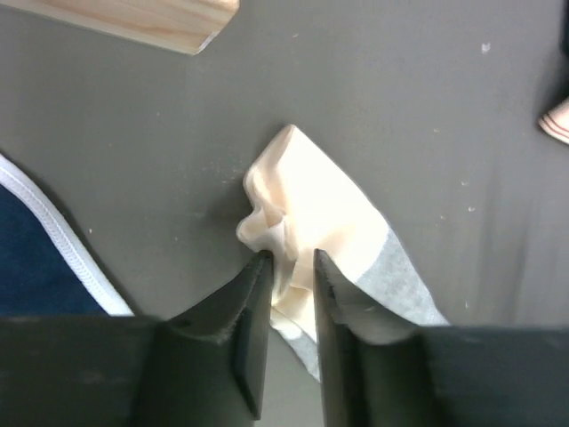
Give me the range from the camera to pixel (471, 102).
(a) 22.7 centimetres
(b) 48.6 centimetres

a

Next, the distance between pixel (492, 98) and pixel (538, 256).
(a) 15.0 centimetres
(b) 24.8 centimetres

a

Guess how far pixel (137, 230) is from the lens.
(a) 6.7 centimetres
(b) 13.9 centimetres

b

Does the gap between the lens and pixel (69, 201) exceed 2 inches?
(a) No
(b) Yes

b

